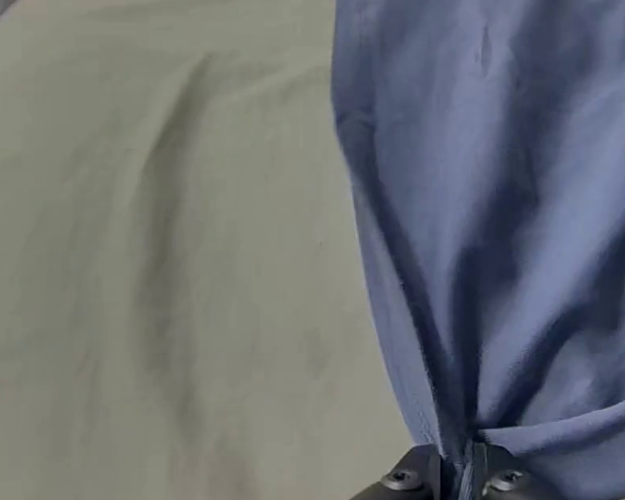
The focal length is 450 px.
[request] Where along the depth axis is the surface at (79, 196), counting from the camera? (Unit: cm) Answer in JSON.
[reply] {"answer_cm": 24.4}
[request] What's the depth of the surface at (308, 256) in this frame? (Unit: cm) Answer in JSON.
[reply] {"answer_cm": 17.4}
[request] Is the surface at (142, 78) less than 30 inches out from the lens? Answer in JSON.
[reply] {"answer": true}
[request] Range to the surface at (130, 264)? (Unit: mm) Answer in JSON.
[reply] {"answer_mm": 198}
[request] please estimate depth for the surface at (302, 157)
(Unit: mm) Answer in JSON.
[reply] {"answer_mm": 208}
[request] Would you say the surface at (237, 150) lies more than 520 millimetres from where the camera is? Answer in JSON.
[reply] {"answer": false}
